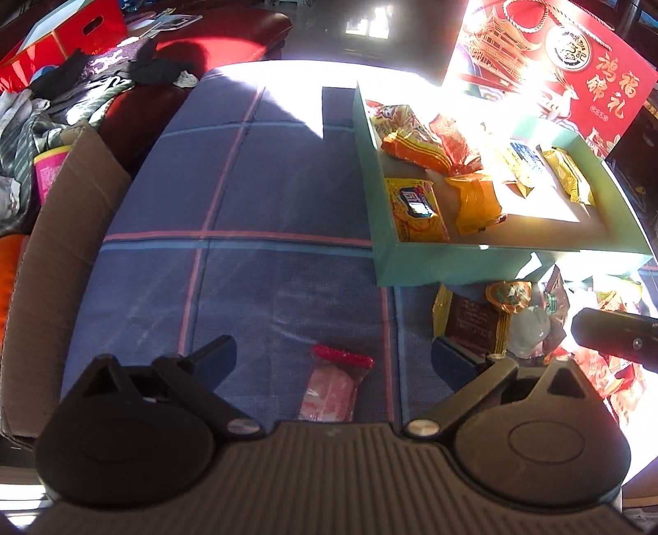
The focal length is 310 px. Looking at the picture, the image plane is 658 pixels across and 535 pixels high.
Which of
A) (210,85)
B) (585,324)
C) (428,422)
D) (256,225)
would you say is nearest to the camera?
(428,422)

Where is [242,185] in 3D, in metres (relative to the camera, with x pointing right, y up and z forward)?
(-0.087, 0.076, 0.283)

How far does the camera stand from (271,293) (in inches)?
9.03

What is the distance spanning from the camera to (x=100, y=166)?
273 mm

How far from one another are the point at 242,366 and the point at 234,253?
3.67 inches

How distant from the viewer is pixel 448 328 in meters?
0.219

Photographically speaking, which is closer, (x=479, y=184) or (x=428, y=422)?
(x=428, y=422)

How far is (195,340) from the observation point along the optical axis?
0.206 metres

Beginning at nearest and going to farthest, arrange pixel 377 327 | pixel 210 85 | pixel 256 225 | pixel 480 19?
pixel 377 327, pixel 256 225, pixel 480 19, pixel 210 85

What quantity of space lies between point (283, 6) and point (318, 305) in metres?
3.547

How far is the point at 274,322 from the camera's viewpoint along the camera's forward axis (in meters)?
0.218

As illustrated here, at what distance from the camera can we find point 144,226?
0.836 feet

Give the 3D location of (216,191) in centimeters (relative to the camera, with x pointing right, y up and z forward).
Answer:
(-11.2, 7.0, 27.8)

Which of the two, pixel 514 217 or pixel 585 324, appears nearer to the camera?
pixel 585 324

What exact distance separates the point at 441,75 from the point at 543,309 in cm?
39.8

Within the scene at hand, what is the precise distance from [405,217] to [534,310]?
0.137 meters

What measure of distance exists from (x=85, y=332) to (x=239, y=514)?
0.262 metres

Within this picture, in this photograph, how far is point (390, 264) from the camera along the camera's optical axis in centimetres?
21.0

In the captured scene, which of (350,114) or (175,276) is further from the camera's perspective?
(350,114)

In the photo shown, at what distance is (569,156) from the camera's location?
0.375 meters

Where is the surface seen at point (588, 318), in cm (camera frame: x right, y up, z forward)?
(12.1, -2.5, 10.5)

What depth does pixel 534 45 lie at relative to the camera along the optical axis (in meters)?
0.281

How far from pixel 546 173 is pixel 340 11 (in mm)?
3317
